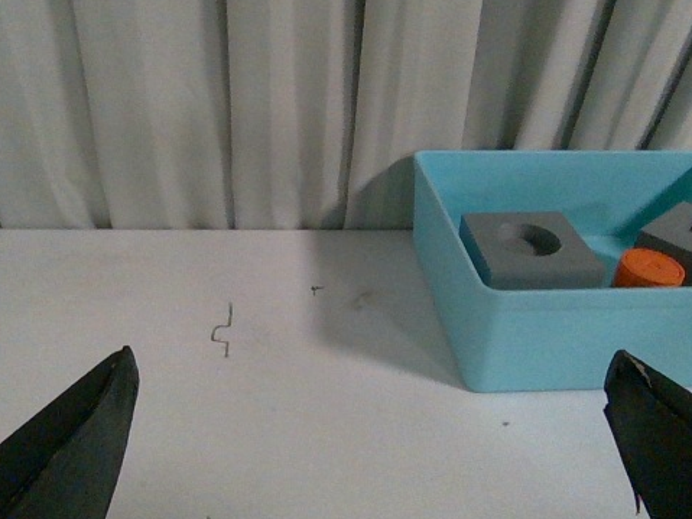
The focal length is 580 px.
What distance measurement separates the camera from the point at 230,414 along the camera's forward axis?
0.420 m

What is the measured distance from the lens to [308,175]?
0.591 metres

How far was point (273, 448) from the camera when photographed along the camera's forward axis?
0.398m

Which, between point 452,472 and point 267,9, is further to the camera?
point 267,9

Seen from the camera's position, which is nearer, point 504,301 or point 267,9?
point 504,301

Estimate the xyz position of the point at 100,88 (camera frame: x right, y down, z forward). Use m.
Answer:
(-0.226, -0.157, 0.509)

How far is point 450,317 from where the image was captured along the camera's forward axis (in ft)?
1.594

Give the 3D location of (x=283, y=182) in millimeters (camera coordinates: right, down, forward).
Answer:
(-65, -79, 592)

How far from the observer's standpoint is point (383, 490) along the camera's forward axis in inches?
14.83

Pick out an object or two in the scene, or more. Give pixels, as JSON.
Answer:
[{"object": "box", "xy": [568, 343]}]

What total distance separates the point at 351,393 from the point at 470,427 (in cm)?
8.8

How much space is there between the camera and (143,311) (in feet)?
1.666

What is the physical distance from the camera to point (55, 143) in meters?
0.546

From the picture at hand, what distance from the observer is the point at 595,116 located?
0.580 m

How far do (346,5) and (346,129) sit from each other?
117 millimetres

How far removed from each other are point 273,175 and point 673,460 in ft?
1.721

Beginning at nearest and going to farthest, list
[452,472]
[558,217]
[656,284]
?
[452,472]
[656,284]
[558,217]

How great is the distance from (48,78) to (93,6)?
0.088 metres
